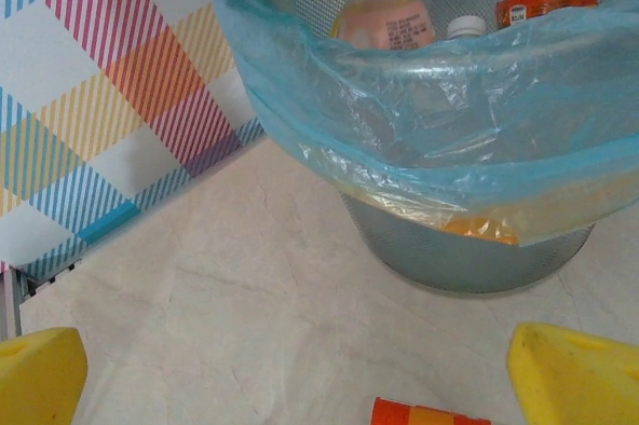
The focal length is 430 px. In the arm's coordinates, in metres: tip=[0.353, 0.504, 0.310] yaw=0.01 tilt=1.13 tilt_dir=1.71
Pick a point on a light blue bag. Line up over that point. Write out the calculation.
Light blue bag: at (380, 110)
Where the gripper would land: below the image
Offset right in the image ≈ 0.028 m
Offset up in the image ≈ 0.085 m
Image right, in the arm's axes = (cos(yaw), sin(yaw)) = (cos(0.01), sin(0.01)) = (1.000, 0.010)
Image up, in the arm's axes = (-sin(yaw), cos(yaw)) = (-0.010, 1.000)
Move = offset right × image right + offset up × image up = 0.028 × (1.000, 0.010) + 0.085 × (-0.010, 1.000) = (0.027, 0.085) m
Target = tip + move = (0.353, 0.504) + (0.027, 0.085) = (0.380, 0.589) m
Length of the move = √(0.027² + 0.085²) = 0.089 m
Already lined up (within 0.02 m)? 0.089 ≥ 0.02, so no
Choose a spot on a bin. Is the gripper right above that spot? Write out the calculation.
Bin: at (466, 252)
Where the gripper would land: below the image
Offset right in the image ≈ 0.070 m
Offset up in the image ≈ 0.108 m
Image right, in the arm's axes = (cos(yaw), sin(yaw)) = (cos(0.01), sin(0.01)) = (1.000, 0.010)
Image up, in the arm's axes = (-sin(yaw), cos(yaw)) = (-0.010, 1.000)
Move = offset right × image right + offset up × image up = 0.070 × (1.000, 0.010) + 0.108 × (-0.010, 1.000) = (0.069, 0.109) m
Target = tip + move = (0.353, 0.504) + (0.069, 0.109) = (0.422, 0.613) m
Length of the move = √(0.069² + 0.109²) = 0.129 m
Lined up (within 0.02 m)? 0.129 ≥ 0.02, so no
